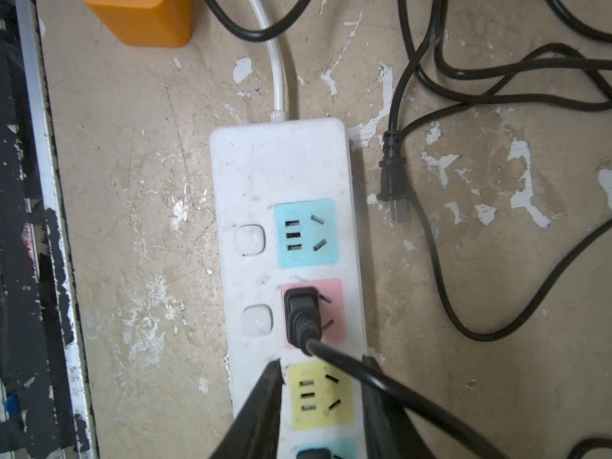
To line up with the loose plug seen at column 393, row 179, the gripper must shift right.
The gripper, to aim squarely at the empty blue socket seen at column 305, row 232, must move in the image up.
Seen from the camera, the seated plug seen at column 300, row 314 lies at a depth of 5 inches.
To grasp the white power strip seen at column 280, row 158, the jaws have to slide left.
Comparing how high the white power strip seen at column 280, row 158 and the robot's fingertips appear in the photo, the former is higher.
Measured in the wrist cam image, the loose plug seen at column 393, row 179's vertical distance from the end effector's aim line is 2 inches up.
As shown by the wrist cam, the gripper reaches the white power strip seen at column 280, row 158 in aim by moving up.
